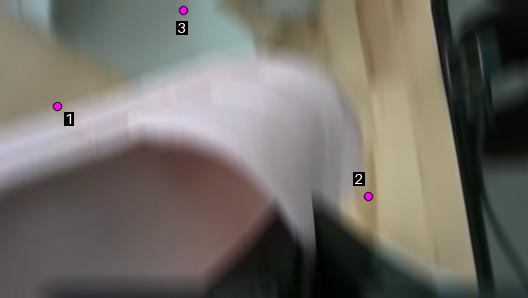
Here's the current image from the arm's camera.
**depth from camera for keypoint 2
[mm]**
Estimated at 364 millimeters.

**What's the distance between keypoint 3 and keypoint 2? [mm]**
About 255 millimeters apart.

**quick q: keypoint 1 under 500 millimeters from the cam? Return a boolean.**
True

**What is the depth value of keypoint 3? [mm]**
Roughly 263 millimeters from the viewpoint.

